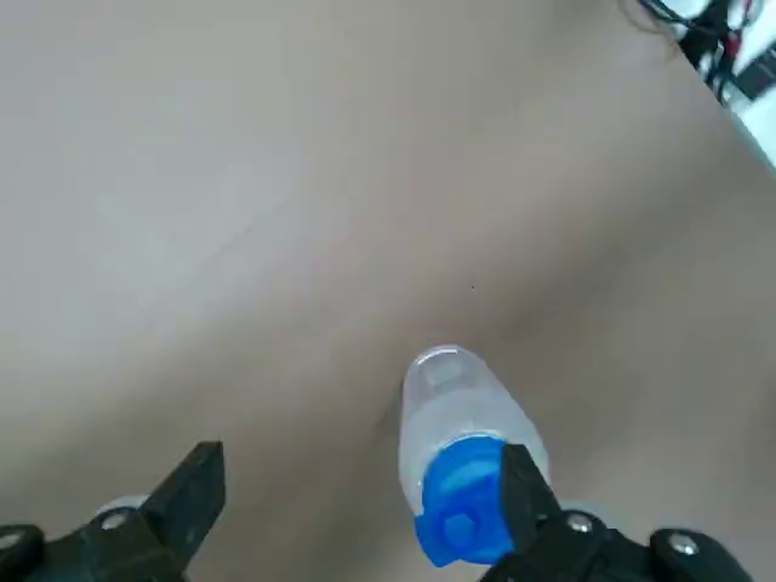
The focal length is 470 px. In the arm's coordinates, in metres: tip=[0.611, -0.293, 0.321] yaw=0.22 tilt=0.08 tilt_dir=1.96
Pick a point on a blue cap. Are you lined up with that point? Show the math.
Blue cap: at (462, 526)
Spot straight below the gripper: (391, 333)
Error right in the image ≈ 0.041 m
Error up in the image ≈ -0.064 m
Image right, in the arm's axes = (cos(yaw), sin(yaw)) = (cos(0.22), sin(0.22)) = (0.976, 0.218)
Image up, in the arm's axes = (-sin(yaw), cos(yaw)) = (-0.218, 0.976)
Move = error right × image right + error up × image up = 0.041 × (0.976, 0.218) + (-0.064) × (-0.218, 0.976) = (0.054, -0.054) m
Goal = tip + move = (0.611, -0.293) + (0.054, -0.054) = (0.665, -0.347) m
Length of the move = √(0.054² + (-0.054)²) = 0.076 m
Lined up (within 0.02 m)? 0.076 ≥ 0.02, so no
